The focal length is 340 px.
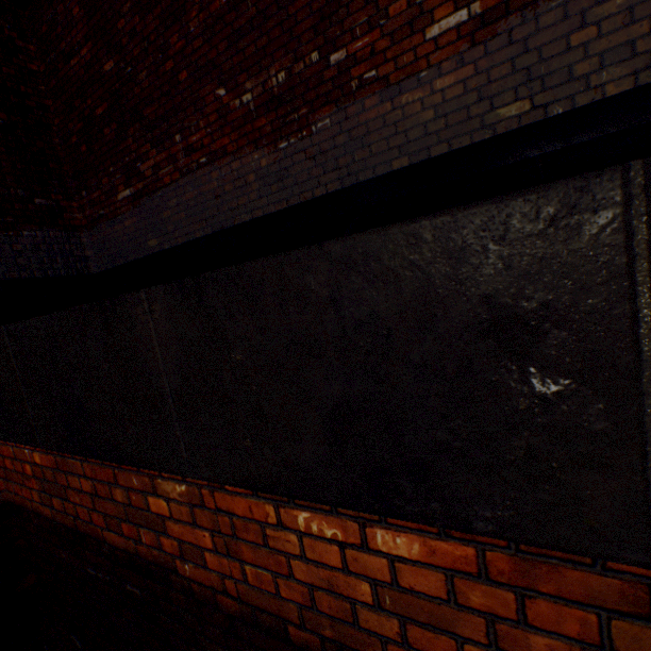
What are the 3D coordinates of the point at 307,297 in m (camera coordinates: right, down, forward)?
(-0.04, -0.07, 0.83)

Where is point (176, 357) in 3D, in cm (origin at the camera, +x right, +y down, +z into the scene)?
(-50, 11, 113)

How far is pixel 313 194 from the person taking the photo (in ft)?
10.8

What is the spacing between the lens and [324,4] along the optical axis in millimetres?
2904

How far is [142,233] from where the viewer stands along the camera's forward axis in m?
4.64

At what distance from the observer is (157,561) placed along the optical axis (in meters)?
1.61

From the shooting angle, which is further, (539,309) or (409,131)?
(409,131)

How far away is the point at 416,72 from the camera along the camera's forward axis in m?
2.67

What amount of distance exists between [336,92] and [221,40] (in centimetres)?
148

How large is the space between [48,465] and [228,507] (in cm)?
152

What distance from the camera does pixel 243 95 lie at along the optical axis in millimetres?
3458

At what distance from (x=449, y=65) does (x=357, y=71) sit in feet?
2.46

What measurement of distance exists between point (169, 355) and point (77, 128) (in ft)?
18.4

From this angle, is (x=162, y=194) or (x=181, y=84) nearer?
(x=181, y=84)

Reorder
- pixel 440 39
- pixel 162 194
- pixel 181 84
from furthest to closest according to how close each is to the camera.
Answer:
pixel 162 194 → pixel 181 84 → pixel 440 39

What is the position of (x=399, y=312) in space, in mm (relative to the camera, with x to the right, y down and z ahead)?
(158, -28, 728)

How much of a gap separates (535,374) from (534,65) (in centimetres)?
271

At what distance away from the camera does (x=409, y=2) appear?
8.55 feet

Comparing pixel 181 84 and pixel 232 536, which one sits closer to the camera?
pixel 232 536

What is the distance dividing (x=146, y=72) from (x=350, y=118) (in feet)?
9.19

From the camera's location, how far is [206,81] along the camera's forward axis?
3.64 meters

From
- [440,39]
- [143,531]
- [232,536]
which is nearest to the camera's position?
[232,536]

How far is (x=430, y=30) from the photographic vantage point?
2576 mm
